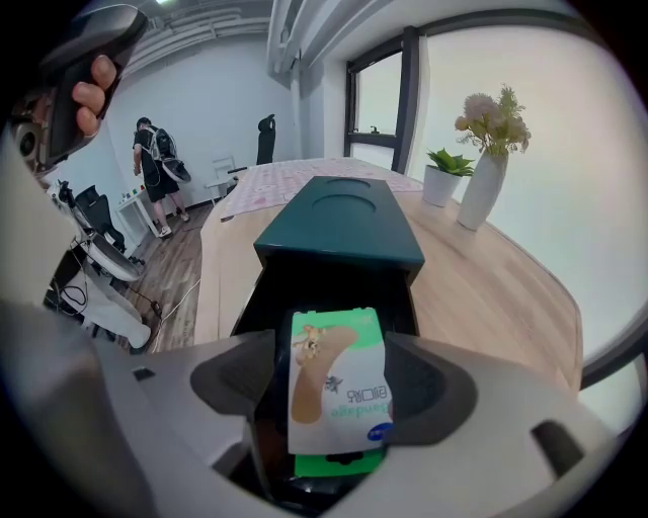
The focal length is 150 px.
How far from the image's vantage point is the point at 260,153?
4.812ft

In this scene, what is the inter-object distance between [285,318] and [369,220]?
13.6 cm

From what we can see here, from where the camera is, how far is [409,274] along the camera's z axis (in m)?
0.125

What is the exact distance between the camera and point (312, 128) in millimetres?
1761

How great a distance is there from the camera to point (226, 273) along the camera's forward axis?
0.644 feet

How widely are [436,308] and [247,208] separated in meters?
0.431

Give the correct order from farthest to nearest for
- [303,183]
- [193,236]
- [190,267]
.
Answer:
[193,236] → [190,267] → [303,183]

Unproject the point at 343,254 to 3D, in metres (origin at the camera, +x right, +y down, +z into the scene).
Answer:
(0.014, -0.003, 0.122)

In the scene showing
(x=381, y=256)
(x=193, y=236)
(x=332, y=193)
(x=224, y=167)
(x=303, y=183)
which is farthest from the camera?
(x=224, y=167)

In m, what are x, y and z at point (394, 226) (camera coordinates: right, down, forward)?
(0.071, -0.034, 0.152)

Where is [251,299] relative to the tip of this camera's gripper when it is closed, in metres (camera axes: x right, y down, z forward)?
(-0.052, -0.020, 0.005)

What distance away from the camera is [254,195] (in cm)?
42.5

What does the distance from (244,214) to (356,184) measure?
0.860 ft

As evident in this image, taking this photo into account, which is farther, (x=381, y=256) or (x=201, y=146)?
(x=201, y=146)

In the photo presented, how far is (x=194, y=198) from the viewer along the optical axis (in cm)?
216.2

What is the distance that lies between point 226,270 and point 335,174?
568 millimetres

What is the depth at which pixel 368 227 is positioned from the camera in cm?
15.0

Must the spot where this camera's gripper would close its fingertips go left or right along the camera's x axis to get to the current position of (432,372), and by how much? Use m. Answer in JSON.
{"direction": "right", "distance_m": 0.049}

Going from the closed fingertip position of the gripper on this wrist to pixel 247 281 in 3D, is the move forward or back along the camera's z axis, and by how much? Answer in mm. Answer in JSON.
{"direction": "forward", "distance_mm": 79}

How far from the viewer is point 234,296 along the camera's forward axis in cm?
16.8

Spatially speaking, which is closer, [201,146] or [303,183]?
[303,183]

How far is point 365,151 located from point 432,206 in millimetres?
1498

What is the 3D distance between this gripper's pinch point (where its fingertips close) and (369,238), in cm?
9.0

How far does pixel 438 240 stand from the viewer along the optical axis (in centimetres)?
25.3

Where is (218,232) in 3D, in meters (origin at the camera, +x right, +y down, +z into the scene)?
(-0.229, -0.056, 0.279)

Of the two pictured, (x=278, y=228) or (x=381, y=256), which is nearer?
(x=381, y=256)
